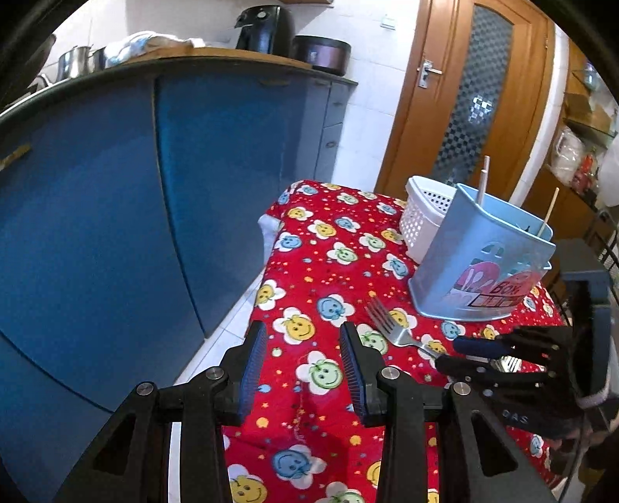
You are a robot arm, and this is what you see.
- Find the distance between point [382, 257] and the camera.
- Approximately 31.8 centimetres.
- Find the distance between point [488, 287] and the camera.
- Approximately 20.9 centimetres.
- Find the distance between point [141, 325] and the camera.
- Approximately 40.9 centimetres.
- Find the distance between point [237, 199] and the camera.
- Approximately 62.9 centimetres.
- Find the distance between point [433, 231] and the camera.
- Approximately 28.1 centimetres.
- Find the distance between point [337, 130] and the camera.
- Approximately 128.0 centimetres.
